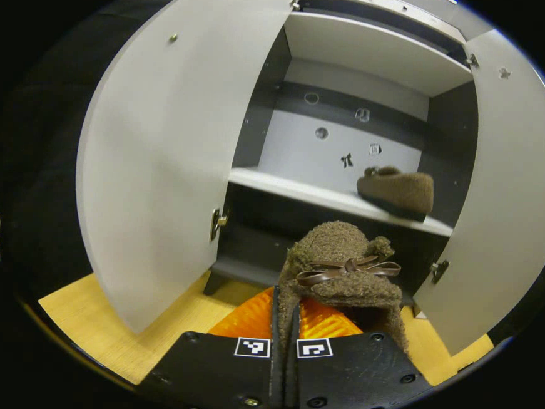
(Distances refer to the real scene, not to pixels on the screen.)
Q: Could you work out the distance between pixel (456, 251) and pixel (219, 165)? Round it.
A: 17 inches
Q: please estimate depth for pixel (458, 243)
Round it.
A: 9 inches
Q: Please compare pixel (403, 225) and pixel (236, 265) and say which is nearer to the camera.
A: pixel (403, 225)
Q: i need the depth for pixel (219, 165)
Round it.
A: 12 inches
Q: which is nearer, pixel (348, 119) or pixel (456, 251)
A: pixel (456, 251)
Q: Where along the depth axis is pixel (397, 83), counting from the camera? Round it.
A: 16 inches
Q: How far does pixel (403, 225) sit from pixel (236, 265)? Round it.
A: 12 inches
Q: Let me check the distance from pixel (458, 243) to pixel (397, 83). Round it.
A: 21 inches
